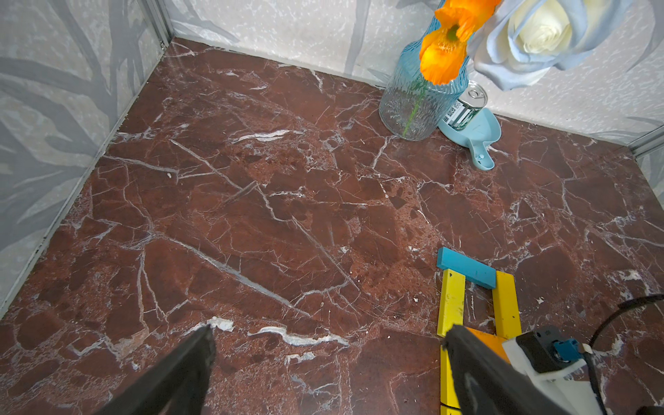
Along the approach axis, how far is the blue block at <480, 274> ahead of the jaws?
Answer:
about 213 millimeters
Along the approach axis, how far is the yellow stem-end block at <448, 401> ahead of the jaws?
Answer:
about 89 millimeters
In the wrist camera image, what side-to-side and up-down translation aligns the tool tip with the yellow stem-end block at <448, 401>?
Answer:
right by 143 millimeters, down by 237 millimeters
Does the end effector need a leftward or rightward shift to align with the blue block at <480, 274>?
Answer:
right
